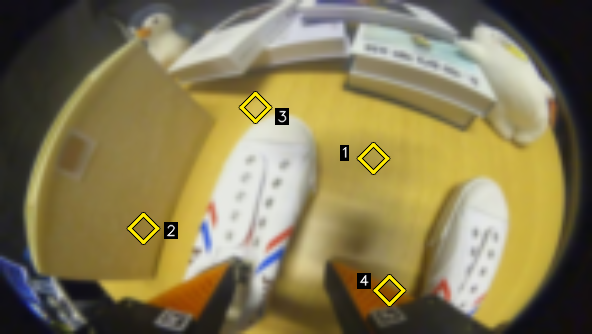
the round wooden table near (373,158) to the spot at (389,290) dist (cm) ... 15
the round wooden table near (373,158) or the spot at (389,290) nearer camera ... spot at (389,290)
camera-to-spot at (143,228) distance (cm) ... 18
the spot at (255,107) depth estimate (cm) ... 26
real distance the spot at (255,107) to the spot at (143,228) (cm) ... 22
